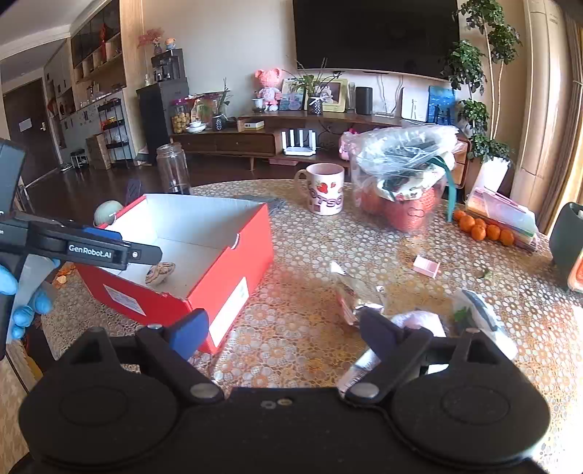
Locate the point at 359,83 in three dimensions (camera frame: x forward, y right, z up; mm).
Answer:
(1691, 544, 1223)

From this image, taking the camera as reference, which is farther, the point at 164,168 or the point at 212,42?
the point at 212,42

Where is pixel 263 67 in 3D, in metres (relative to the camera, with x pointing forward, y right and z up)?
(1.891, -0.182, 1.507)

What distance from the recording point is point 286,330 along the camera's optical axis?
13.69 inches

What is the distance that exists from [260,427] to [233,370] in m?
0.283

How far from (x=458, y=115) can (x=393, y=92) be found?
0.503 m

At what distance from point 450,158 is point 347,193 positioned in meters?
0.284

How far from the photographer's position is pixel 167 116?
2215mm

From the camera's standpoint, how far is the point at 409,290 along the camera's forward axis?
38.7 centimetres

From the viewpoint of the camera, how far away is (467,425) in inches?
1.48

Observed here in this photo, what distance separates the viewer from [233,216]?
0.441 meters

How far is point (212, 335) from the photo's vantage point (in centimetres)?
30.7

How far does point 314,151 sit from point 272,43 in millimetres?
996

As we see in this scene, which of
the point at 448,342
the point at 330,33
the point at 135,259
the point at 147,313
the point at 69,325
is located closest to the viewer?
the point at 448,342

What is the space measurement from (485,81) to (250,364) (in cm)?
194.3

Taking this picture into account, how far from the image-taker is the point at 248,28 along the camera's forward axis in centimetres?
171.6

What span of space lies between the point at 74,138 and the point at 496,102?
5.195 m

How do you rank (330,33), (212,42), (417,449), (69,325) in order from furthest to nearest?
(212,42), (330,33), (69,325), (417,449)

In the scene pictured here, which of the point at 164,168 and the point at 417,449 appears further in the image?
the point at 164,168

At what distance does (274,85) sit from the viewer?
1.934 m

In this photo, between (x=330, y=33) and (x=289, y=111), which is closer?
(x=330, y=33)

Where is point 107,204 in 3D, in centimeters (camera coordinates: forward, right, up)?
(54.3, -42.7, 10.6)

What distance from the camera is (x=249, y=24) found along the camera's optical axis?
5.535 ft
